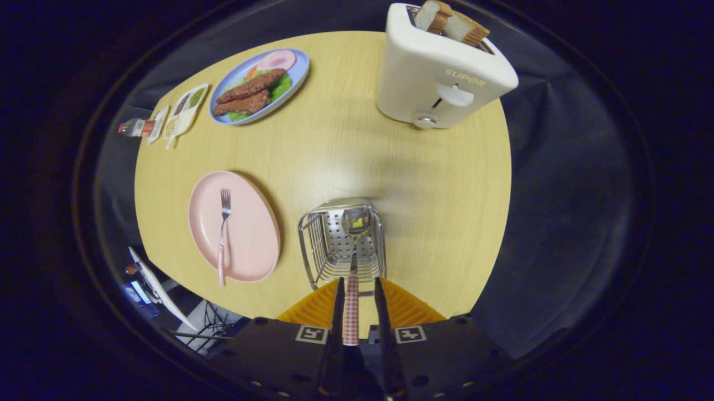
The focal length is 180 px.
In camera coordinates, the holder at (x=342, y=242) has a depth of 24.5 centimeters.
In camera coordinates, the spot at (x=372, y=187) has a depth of 24.2 centimeters.
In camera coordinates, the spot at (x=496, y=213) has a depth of 24.7 centimeters.
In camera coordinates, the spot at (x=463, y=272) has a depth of 25.6 centimeters.
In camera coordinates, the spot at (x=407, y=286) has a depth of 25.8 centimeters.
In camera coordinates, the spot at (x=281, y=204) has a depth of 24.2 centimeters.
